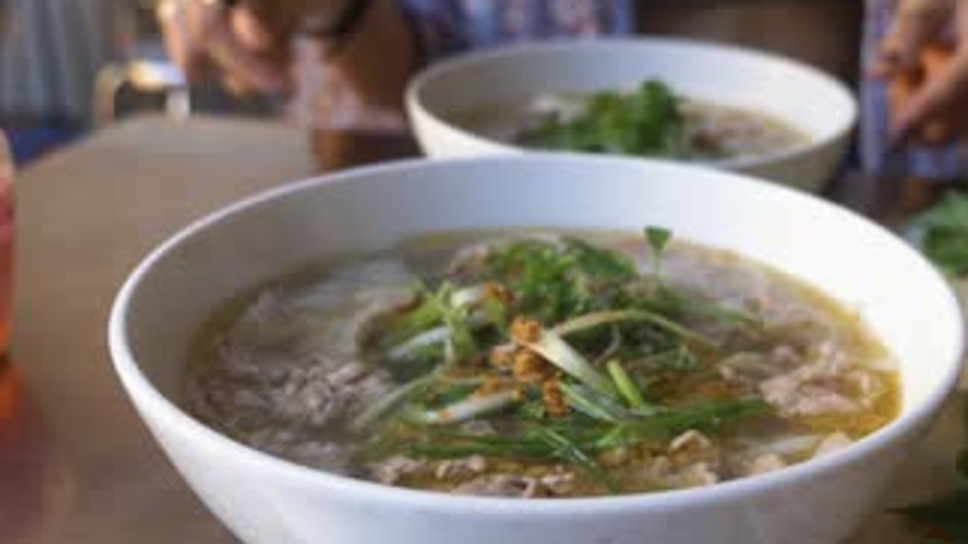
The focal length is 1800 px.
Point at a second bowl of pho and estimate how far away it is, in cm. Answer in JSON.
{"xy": [641, 106], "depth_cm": 72.4}
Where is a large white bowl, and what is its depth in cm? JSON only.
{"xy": [512, 536], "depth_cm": 42.3}
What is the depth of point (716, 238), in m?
0.616
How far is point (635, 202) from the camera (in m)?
0.621
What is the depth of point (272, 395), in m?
0.518
